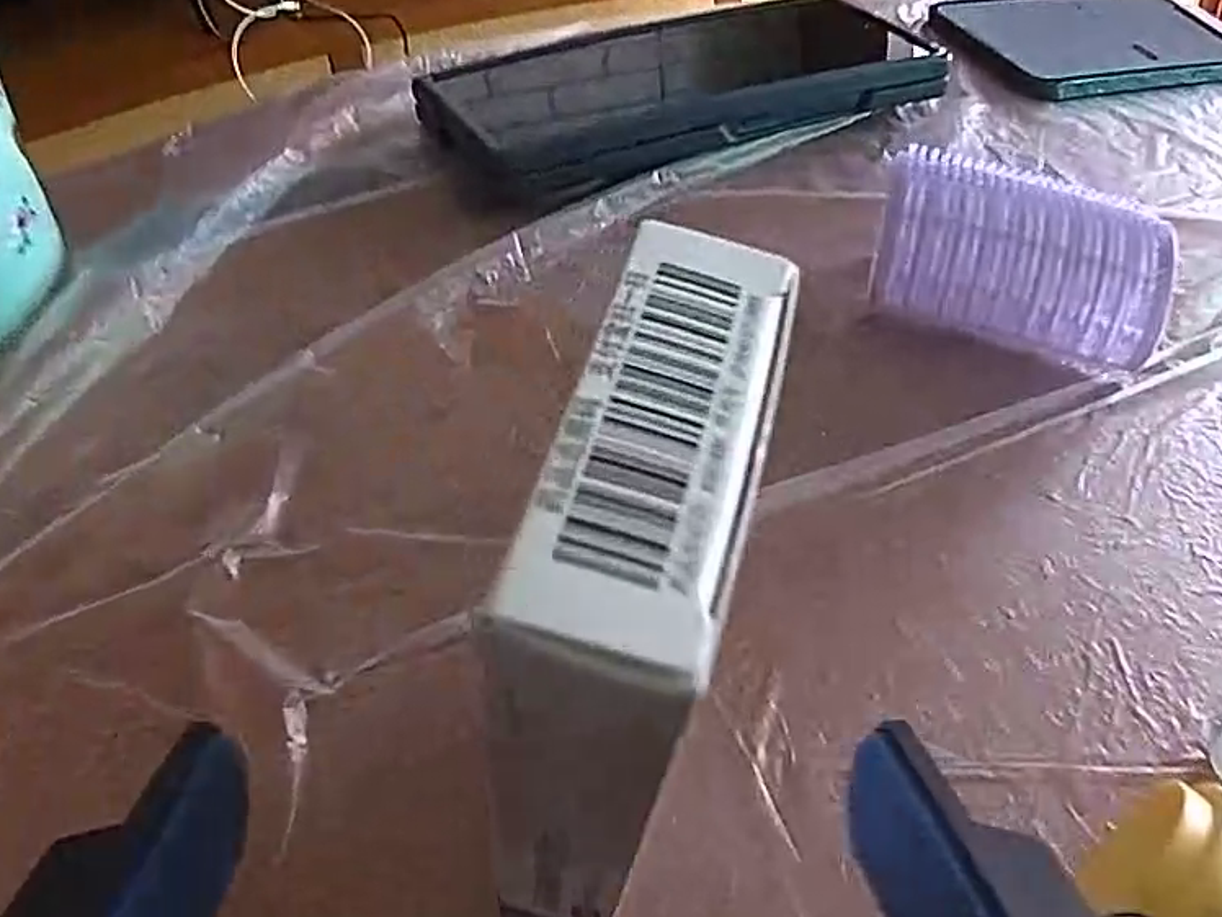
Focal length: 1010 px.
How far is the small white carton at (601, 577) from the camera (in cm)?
7.6
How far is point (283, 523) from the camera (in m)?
0.20
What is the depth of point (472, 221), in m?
0.25
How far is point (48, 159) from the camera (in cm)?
96.3
